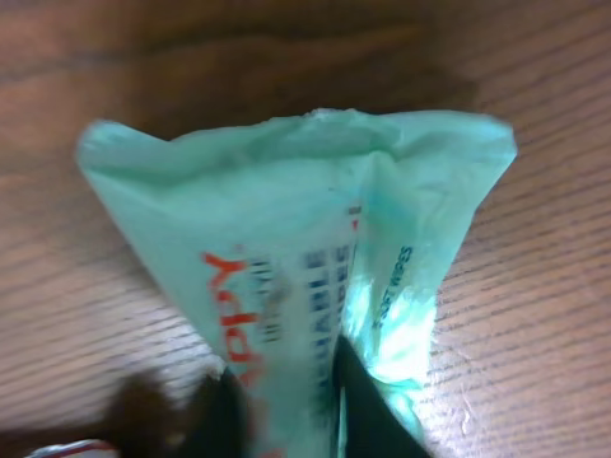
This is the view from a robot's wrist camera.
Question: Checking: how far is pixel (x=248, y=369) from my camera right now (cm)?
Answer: around 7.8 centimetres

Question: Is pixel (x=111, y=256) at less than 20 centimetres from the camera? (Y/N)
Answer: Y

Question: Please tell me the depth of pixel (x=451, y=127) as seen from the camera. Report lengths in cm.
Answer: around 9.8 centimetres

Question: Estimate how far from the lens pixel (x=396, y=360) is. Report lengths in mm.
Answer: around 115 millimetres

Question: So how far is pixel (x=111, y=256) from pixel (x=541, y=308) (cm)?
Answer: around 11.7 centimetres

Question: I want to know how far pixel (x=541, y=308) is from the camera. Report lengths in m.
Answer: around 0.116 metres

